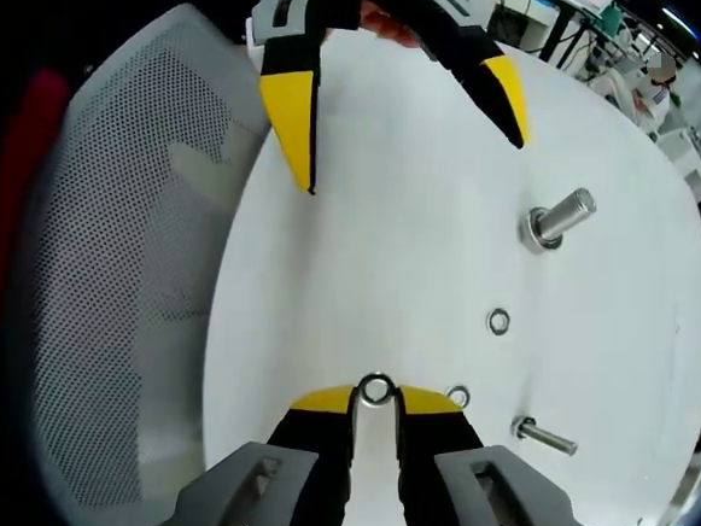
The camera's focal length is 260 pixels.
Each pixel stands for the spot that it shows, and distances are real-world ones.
[request] Between the spot at pixel (454, 303) and the spot at pixel (374, 88), how far is it?
[reply] roughly 22.0 centimetres
[request] In this picture, how far from the camera is the spot at pixel (550, 226)?
[reply] roughly 13.8 centimetres
[request] How much distance lies between the spot at pixel (328, 129) and the spot at pixel (550, 226), point to point?
[reply] roughly 19.4 centimetres
[request] Which is at less depth: the spot at pixel (328, 129) or the spot at pixel (381, 381)?
[reply] the spot at pixel (381, 381)
[request] Need depth of the spot at pixel (374, 88) from the camera.
[reply] roughly 21.9 centimetres
